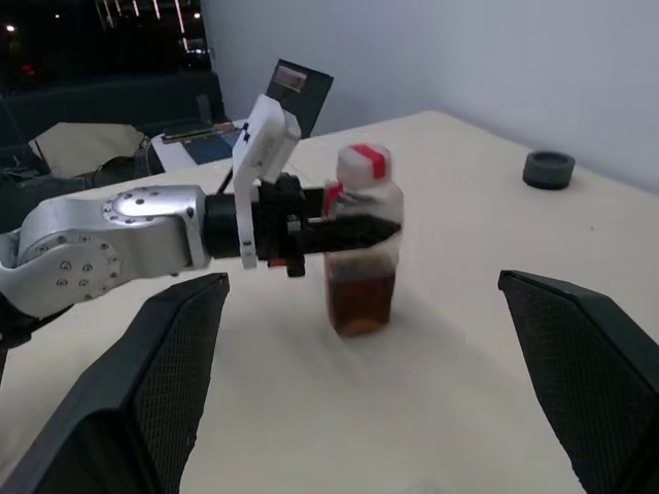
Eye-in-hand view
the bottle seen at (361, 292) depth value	33.0 cm
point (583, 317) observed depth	7.2 cm
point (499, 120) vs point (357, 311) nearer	Point (357, 311)
